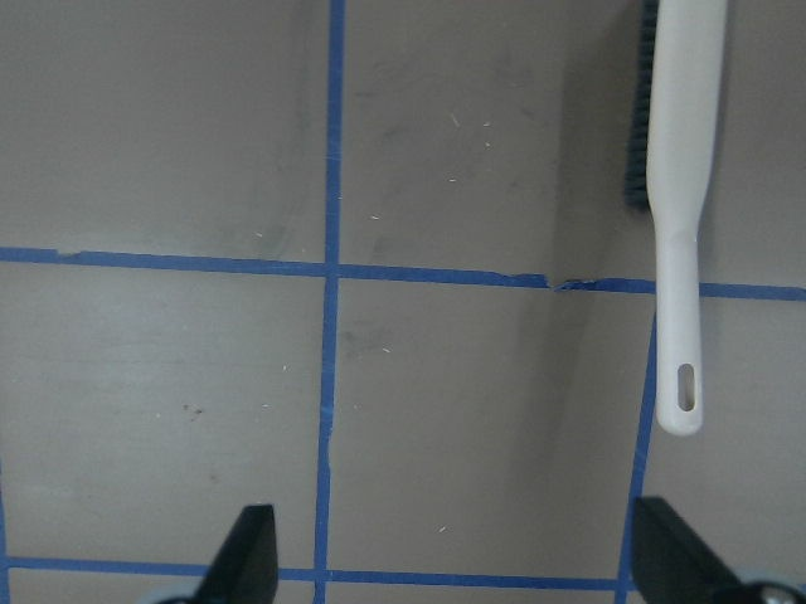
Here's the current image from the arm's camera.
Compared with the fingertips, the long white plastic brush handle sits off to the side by 14.8 cm right.
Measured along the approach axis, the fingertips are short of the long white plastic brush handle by 19.4 cm.
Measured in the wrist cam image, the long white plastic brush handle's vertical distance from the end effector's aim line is 19.1 cm up.
